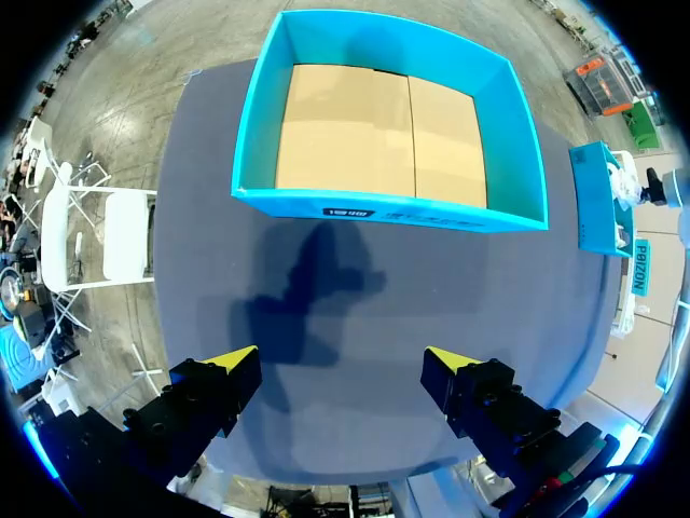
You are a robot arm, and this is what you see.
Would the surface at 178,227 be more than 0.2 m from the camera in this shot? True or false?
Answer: true
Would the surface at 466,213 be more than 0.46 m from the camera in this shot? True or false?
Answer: false
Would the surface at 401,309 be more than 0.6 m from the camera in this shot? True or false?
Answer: false
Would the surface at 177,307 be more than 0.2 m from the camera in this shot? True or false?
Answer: true
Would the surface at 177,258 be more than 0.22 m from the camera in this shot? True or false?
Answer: true
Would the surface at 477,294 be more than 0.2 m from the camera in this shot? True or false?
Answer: true
